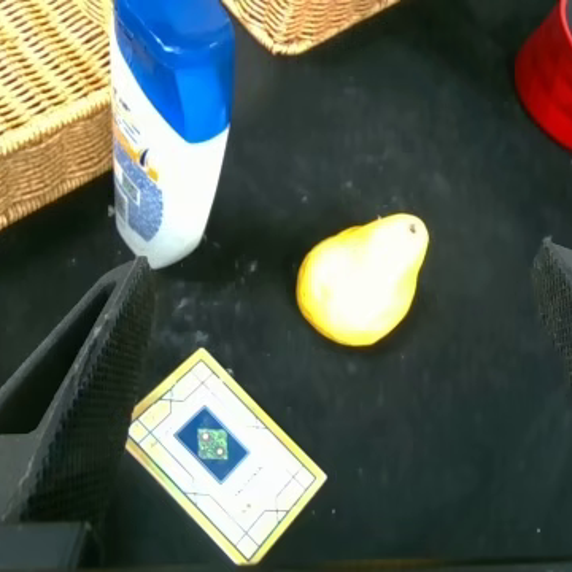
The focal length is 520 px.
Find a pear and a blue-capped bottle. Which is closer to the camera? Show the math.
Pear: pixel (359, 270), depth: about 28.0 cm
Blue-capped bottle: pixel (172, 38), depth: about 16.0 cm
Comparison: 16.0 < 28.0
Answer: blue-capped bottle
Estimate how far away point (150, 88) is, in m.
0.18
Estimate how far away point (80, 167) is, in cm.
29.3
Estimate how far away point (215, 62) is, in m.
0.17
